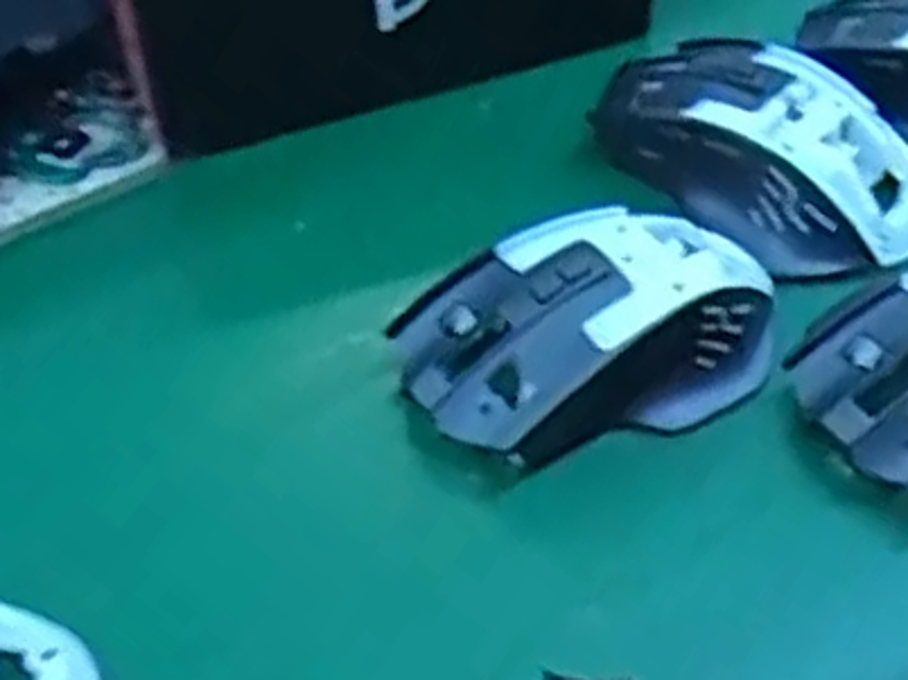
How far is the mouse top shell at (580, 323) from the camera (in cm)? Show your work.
Edge pixels: (400, 385), (775, 289)
Physical span ≈ 11.0 cm
Span in pixels = sqrt((775 - 400)^2 + (385 - 289)^2) = 387 px
Focal length ≈ 1350 px
Depth = focal length * physical span / span in pixels = 1350 * 11.0 / 387 = 38.4 cm
